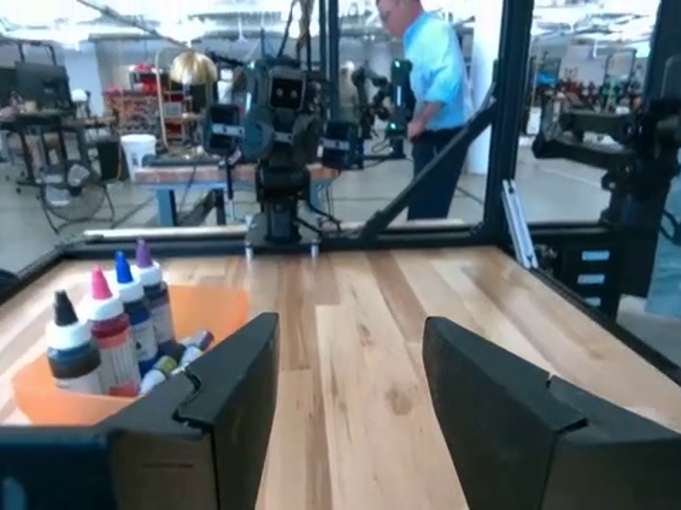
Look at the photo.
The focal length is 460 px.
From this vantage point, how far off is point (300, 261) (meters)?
Around 0.75 meters.
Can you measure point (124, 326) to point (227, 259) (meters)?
Around 0.40 meters.
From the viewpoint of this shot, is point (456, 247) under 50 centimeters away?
No.
